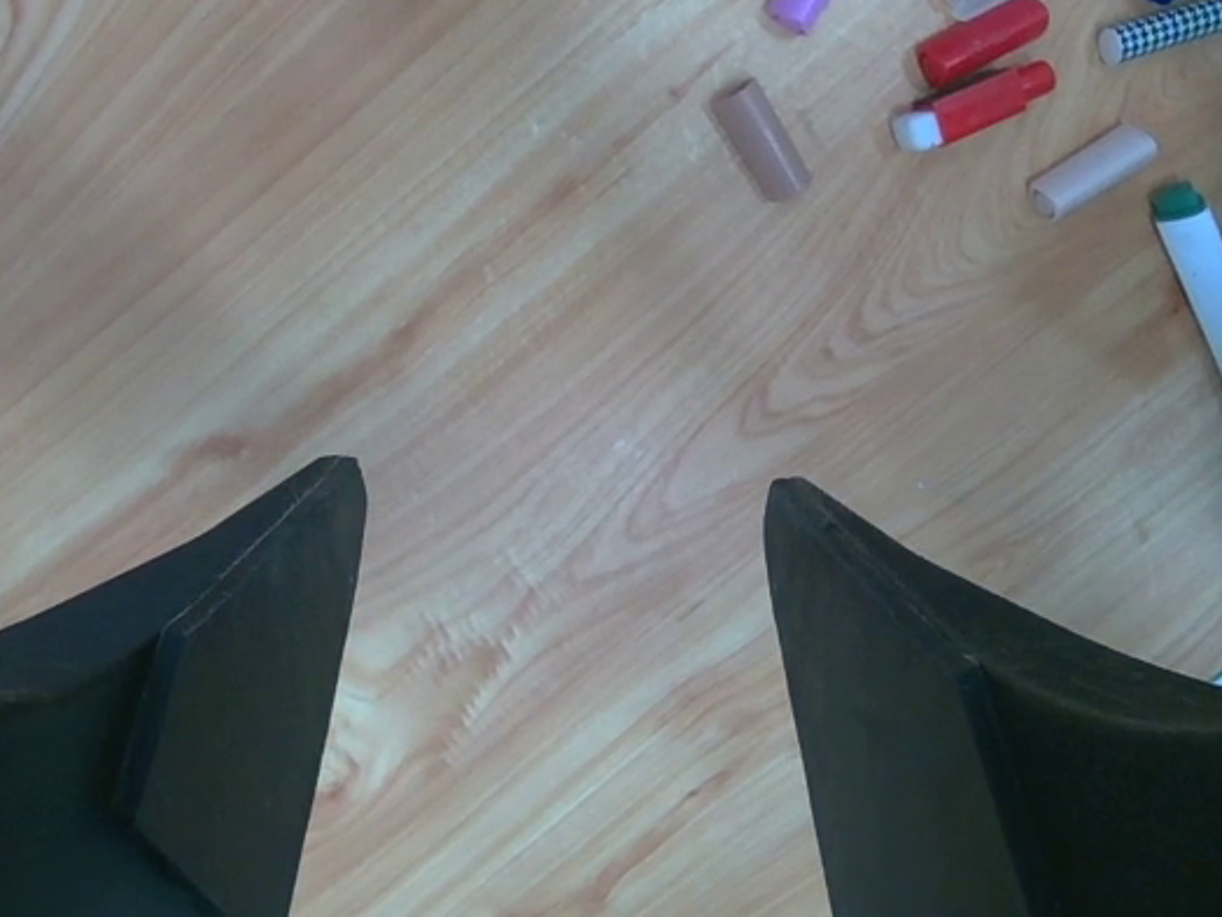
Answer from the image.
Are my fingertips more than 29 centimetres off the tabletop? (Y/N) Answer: N
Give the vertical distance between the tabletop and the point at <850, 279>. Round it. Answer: Its height is 0 centimetres.
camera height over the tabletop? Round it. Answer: The camera is at 26 centimetres.
